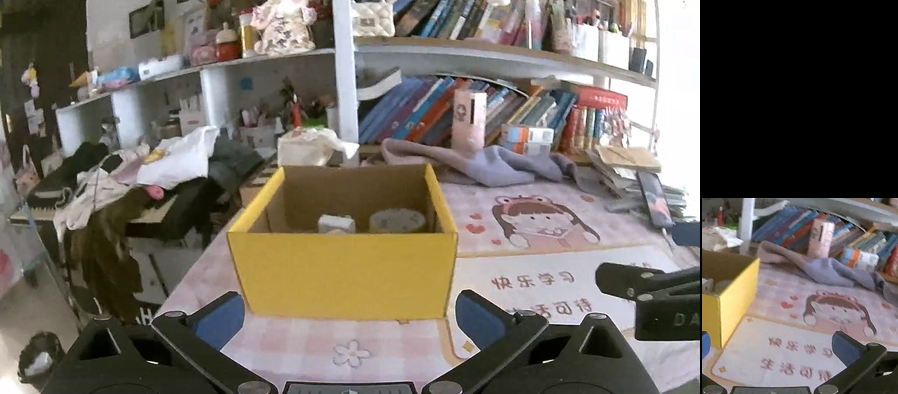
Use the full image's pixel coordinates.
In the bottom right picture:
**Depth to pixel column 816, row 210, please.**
Roughly 76.8 cm from the viewpoint.

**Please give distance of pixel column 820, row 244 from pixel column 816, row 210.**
Roughly 16.9 cm.

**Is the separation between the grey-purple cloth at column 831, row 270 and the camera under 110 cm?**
Yes.

